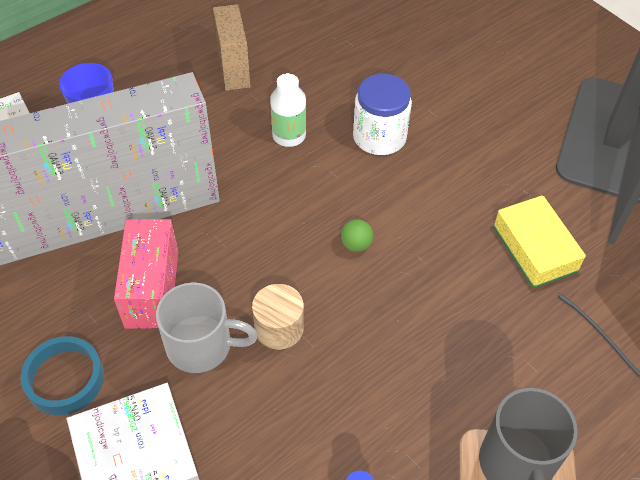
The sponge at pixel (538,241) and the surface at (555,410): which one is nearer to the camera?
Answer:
the surface at (555,410)
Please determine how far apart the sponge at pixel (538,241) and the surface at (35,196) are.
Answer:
63 cm
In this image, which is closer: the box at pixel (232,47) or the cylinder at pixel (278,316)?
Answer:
the cylinder
